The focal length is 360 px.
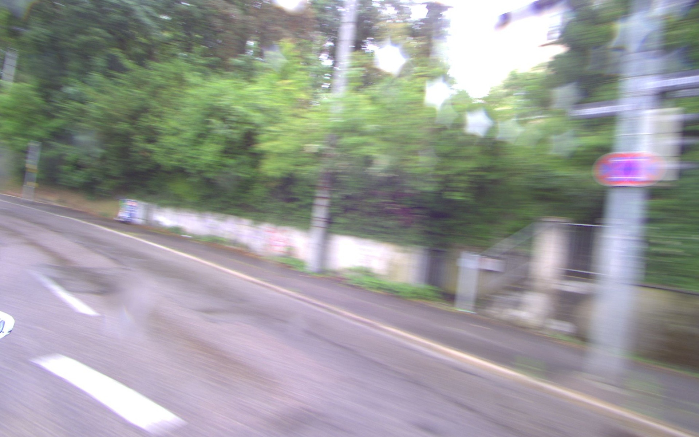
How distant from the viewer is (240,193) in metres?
13.1

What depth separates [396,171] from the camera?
8430mm

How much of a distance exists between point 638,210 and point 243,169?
424 inches

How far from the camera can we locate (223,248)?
12.7 m

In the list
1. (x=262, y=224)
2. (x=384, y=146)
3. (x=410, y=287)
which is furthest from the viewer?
(x=262, y=224)

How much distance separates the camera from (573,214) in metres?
7.65

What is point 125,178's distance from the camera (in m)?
20.6

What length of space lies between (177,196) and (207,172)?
15.0 feet

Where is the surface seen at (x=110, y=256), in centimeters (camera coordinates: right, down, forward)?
(-588, 67, 878)

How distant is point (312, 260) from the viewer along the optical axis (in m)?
9.99

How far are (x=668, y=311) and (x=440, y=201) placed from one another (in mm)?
4542

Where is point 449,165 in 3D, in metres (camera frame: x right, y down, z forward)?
(2.23, -1.37, 8.12)

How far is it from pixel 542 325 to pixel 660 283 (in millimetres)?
1817

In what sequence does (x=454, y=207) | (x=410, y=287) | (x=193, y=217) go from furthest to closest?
(x=193, y=217) → (x=454, y=207) → (x=410, y=287)

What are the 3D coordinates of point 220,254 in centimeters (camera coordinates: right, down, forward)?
(-415, 78, 1139)

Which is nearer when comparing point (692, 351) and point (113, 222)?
point (692, 351)

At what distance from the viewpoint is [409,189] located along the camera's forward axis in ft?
27.3

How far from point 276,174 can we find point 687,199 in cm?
879

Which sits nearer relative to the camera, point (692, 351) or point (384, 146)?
point (692, 351)

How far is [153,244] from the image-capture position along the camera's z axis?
1153 centimetres

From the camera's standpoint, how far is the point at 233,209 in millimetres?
13232

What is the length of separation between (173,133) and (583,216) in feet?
45.1

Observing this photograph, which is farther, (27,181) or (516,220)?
(27,181)
